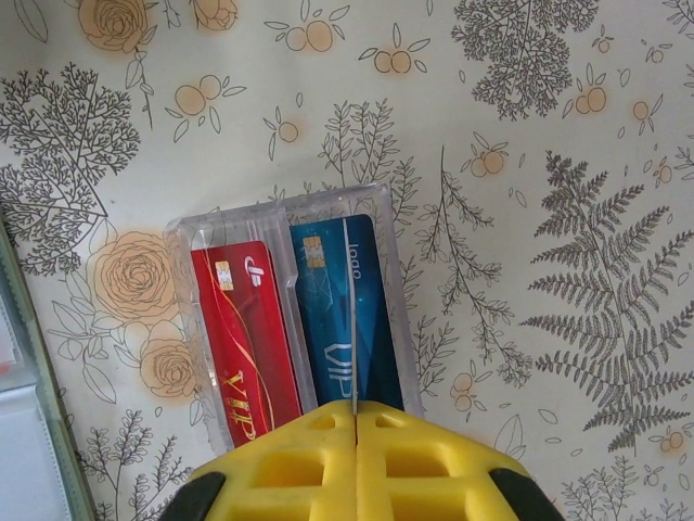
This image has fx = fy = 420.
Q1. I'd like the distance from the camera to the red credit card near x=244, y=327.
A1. 15.4 centimetres

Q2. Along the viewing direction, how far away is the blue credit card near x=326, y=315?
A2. 14.3 centimetres

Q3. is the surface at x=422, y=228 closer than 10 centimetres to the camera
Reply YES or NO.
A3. NO

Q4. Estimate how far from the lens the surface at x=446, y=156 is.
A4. 19.3 centimetres

